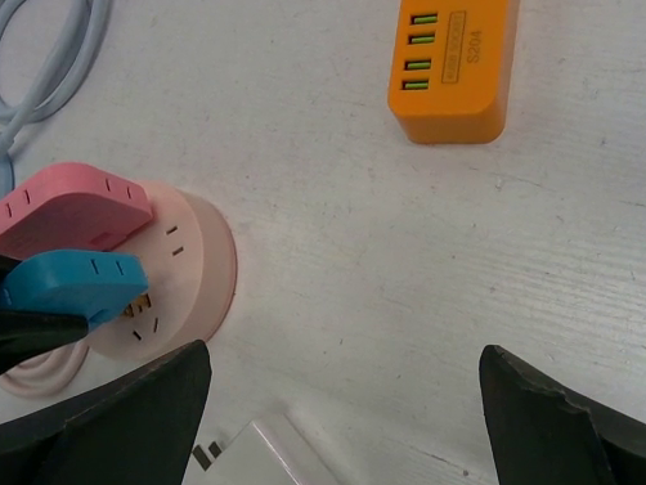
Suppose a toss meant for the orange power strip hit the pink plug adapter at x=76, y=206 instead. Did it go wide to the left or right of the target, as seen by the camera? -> Left.
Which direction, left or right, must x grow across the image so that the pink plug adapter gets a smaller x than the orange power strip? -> Right.
